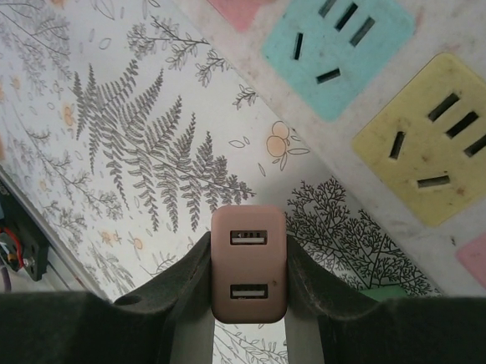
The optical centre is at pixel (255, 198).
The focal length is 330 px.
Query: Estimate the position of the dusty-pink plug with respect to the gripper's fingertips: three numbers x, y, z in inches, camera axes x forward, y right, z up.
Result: [-1.5, 0.0, -0.3]
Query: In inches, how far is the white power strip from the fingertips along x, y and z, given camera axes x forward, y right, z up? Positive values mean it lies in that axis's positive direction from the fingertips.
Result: [-2.9, 2.0, 2.3]
